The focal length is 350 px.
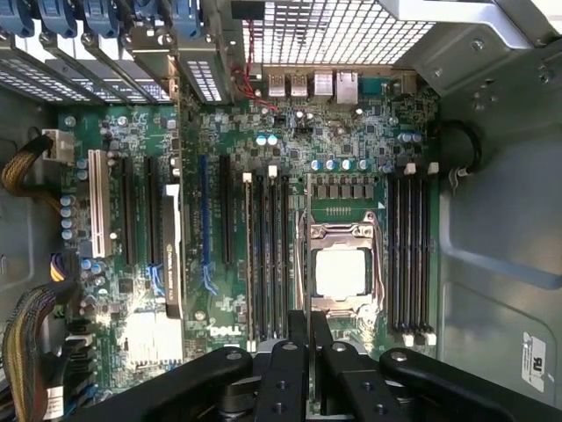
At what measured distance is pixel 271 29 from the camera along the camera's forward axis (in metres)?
0.197

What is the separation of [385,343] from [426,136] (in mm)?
187

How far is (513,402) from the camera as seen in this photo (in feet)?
0.254

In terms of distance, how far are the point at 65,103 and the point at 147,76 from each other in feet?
0.328

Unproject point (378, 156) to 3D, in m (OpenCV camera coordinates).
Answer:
(0.085, -0.050, 0.299)

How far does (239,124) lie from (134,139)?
0.087 m

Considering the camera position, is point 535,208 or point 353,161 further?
point 353,161

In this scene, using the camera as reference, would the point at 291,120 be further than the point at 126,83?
Yes

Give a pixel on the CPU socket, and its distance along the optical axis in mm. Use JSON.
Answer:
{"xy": [342, 271], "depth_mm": 296}

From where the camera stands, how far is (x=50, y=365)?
0.815 ft

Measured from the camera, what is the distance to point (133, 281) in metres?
0.291

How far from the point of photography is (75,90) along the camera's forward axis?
0.244 metres

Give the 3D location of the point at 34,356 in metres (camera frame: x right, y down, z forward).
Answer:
(-0.154, 0.088, 0.214)

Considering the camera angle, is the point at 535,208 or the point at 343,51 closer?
the point at 535,208

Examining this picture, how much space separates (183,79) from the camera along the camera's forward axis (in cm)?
22.4

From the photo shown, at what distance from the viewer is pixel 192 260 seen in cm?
24.2

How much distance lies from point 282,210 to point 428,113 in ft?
0.508

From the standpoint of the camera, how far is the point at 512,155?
217 millimetres
